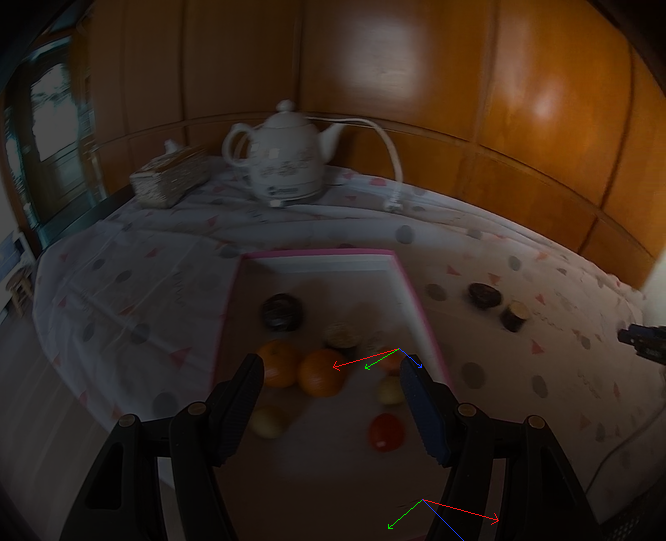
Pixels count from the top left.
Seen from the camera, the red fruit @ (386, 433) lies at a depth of 161 millimeters.
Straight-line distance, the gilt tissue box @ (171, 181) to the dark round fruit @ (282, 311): 443 millimeters.
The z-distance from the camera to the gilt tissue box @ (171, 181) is 441 millimeters.
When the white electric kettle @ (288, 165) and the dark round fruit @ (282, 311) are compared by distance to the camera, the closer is the dark round fruit.
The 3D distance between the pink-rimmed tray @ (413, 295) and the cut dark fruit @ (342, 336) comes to 91 millimeters.
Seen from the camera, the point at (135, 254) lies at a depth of 341 millimeters.
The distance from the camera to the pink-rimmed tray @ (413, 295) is 258 millimeters.
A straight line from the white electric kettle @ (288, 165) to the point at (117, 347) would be 379 millimeters long.
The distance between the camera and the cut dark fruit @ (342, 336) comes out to 221 millimeters.
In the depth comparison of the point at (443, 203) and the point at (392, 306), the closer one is the point at (392, 306).
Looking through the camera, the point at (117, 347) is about 213 millimeters away.
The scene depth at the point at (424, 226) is 385 millimeters.
